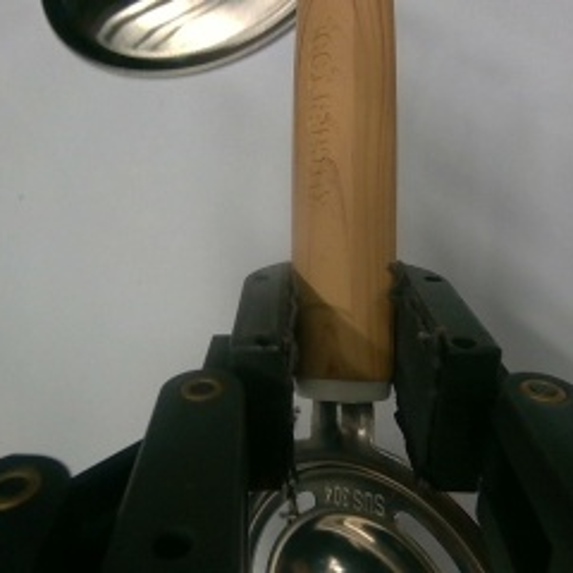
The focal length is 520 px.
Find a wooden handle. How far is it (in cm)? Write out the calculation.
Location: (344, 63)
Edge pixels: (294, 191), (395, 191)
Span in pixels = 395 − 294 = 101 px
Actual span ≈ 2.1 cm
Distance from the camera = focal length × actual span / span in pixels = 520 × 2.1 / 101 = 10.8 cm
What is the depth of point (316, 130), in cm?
10.7
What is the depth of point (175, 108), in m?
0.207
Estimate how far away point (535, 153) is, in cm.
17.3
